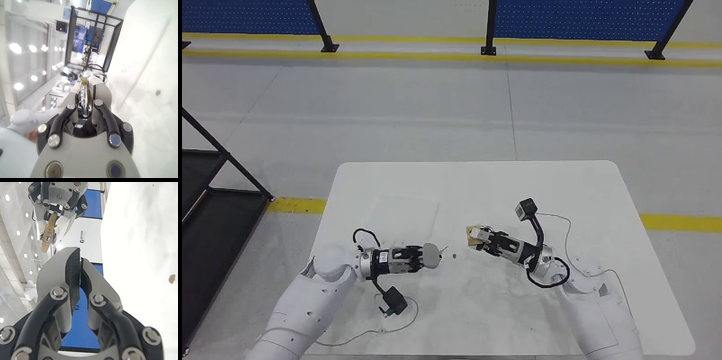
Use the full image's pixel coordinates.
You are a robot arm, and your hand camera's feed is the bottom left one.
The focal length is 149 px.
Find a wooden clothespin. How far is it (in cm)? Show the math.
Position in the image: (47, 234)
Endpoints: (44, 252), (55, 213)
Size in the image = sqrt((55 - 44)^2 + (252 - 213)^2) = 41 px
Physical size: about 5.3 cm
Distance = focal length * physical size / size in the image = 149 * 5.3 / 41 = 19.3 cm
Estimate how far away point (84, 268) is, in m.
0.118
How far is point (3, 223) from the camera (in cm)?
442.0
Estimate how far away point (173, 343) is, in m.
0.170
